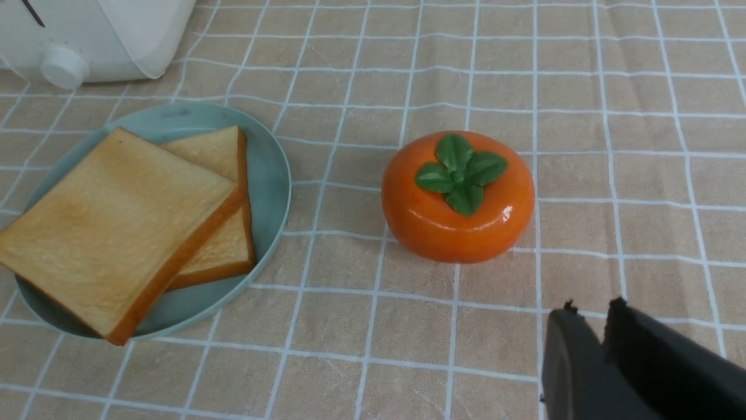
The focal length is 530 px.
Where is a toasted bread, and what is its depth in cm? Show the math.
Location: (99, 245)
Edges: (53, 299), (175, 155)
Size in the image = √((175 - 53)² + (299 - 155)²) = 189 px
Actual size ≈ 11.3 cm
Depth = focal length · actual size / size in the image = 530 · 11.3 / 189 = 31.7 cm
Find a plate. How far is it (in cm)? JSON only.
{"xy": [166, 123], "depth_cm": 40.6}
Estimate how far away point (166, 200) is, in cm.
33.3
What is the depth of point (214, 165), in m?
0.368
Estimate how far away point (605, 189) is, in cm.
34.5
